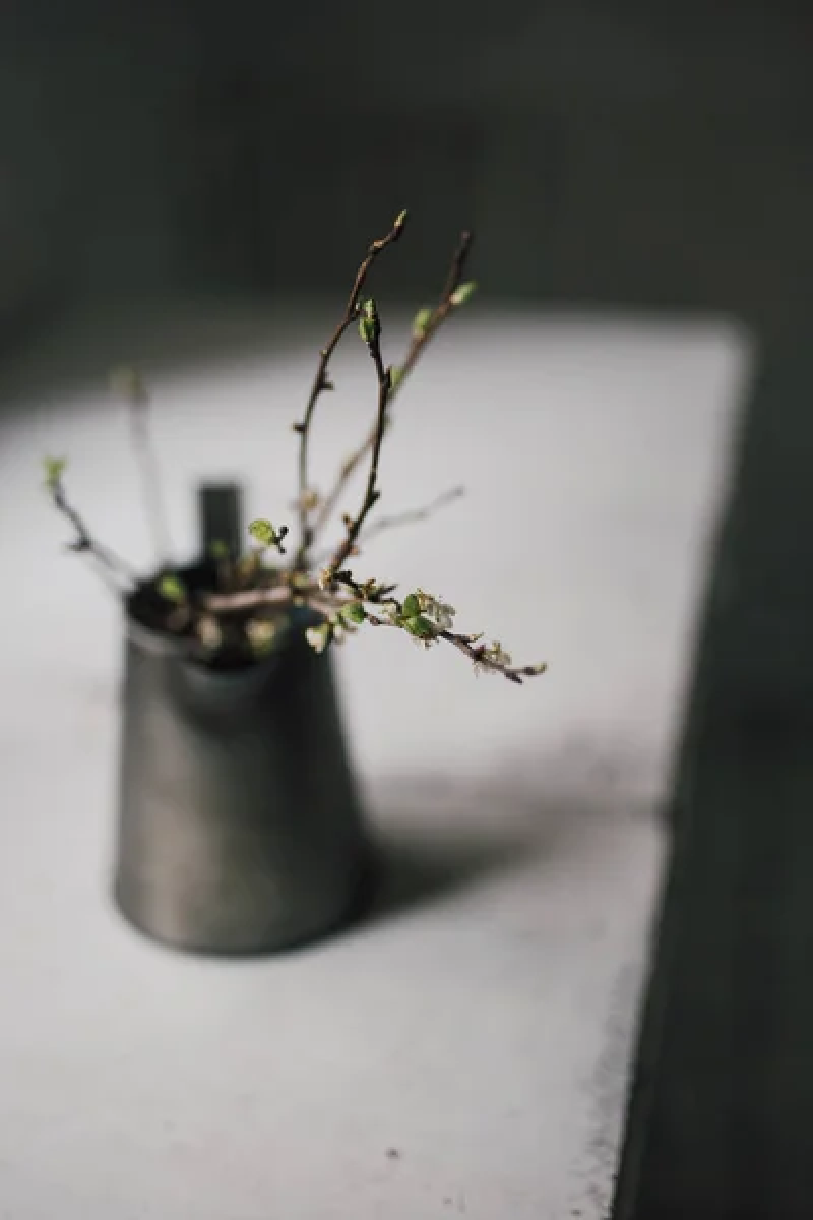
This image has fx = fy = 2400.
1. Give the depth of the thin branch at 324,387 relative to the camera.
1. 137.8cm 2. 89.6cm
2.
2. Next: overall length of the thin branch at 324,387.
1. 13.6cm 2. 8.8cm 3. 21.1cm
1.
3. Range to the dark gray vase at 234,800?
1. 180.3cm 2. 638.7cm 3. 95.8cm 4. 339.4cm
3.
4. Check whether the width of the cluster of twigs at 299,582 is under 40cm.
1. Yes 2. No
1.
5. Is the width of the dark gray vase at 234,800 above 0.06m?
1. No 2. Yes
2.
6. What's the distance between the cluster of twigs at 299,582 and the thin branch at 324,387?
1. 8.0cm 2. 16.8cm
1.
